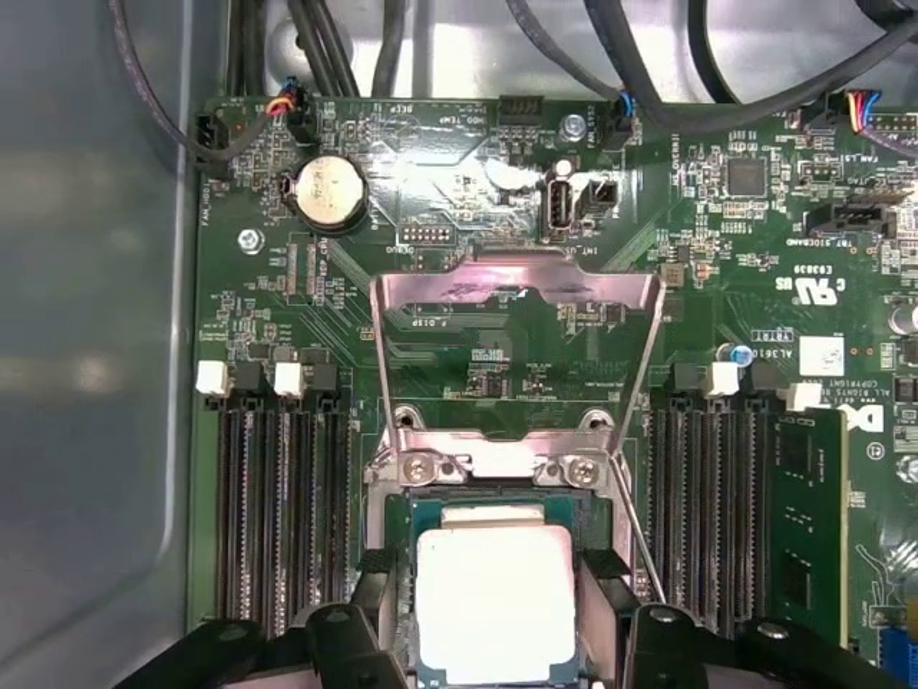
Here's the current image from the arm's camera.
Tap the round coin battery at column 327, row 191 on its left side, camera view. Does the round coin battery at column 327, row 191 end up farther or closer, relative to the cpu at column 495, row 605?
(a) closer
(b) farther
a
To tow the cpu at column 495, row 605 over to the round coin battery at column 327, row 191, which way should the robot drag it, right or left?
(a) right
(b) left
b
